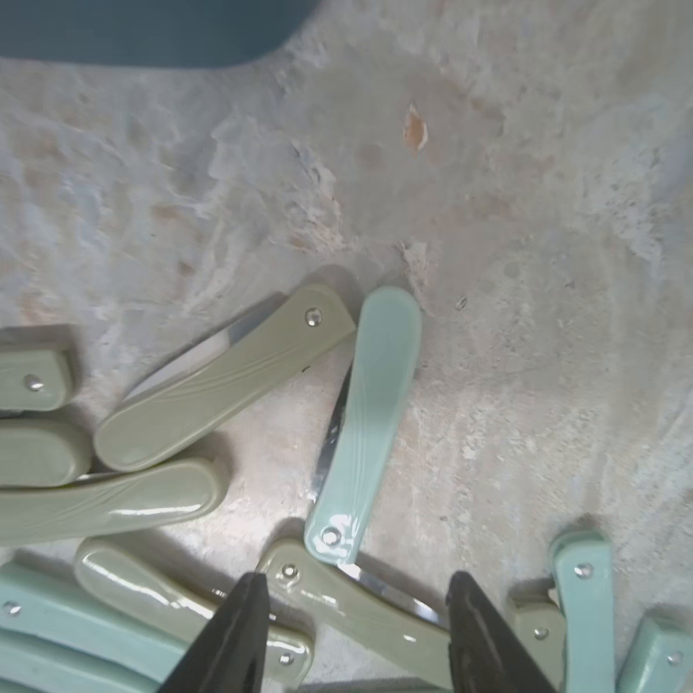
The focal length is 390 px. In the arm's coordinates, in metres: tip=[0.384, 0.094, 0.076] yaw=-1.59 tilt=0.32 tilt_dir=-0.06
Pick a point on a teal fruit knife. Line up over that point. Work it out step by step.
Teal fruit knife: pixel (367, 420)
Where the gripper would land: (355, 483)
Error right in the image ≈ 0.004 m
Error up in the image ≈ 0.024 m
Image right, in the arm's axes = (cos(yaw), sin(yaw)) = (cos(-1.59), sin(-1.59)) = (-0.019, -1.000)
Image up, in the arm's axes = (-sin(yaw), cos(yaw)) = (1.000, -0.019)
Move = error right × image right + error up × image up = 0.004 × (-0.019, -1.000) + 0.024 × (1.000, -0.019) = (0.024, -0.004) m
New position = tip + move = (0.384, 0.094) + (0.024, -0.004) = (0.408, 0.090) m
Length of the move = √(0.024² + (-0.004)²) = 0.024 m
Lined up to begin with (within 0.02 m)? 0.024 ≥ 0.02, so no
